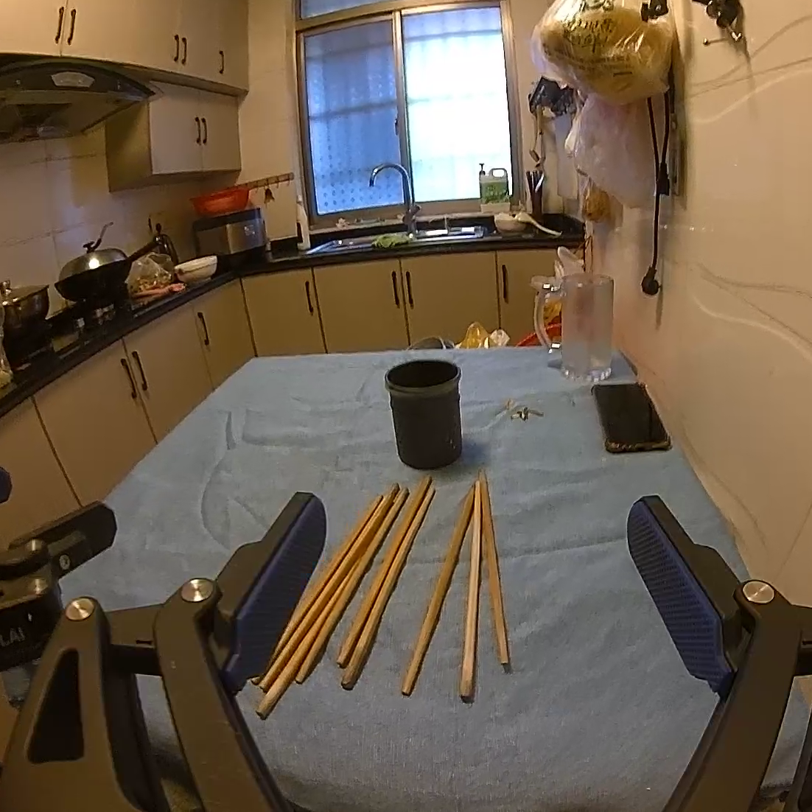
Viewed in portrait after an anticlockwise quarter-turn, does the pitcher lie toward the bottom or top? top
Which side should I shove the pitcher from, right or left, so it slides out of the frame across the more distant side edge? right
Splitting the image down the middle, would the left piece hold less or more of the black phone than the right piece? less
